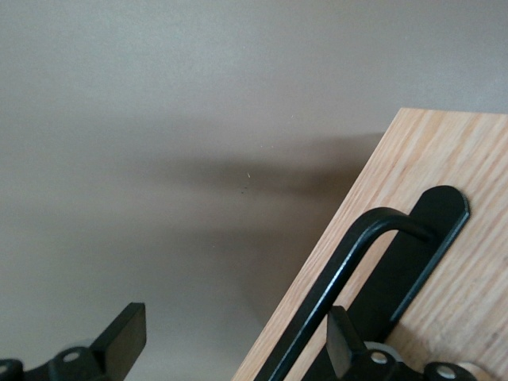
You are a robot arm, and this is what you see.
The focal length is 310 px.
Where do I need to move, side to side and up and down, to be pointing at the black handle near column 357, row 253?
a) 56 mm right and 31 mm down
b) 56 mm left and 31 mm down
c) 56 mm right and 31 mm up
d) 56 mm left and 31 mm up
c
